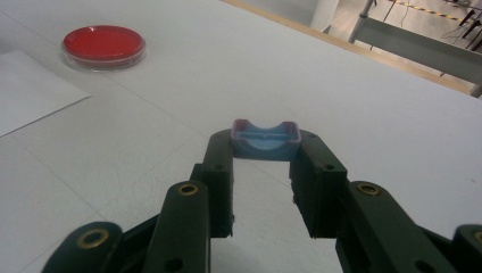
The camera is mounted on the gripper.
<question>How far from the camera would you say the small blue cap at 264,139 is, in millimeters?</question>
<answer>84 millimeters</answer>
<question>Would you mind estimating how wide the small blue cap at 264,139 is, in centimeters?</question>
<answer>1.1 centimeters</answer>
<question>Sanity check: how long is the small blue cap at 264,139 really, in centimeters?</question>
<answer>2.2 centimeters</answer>
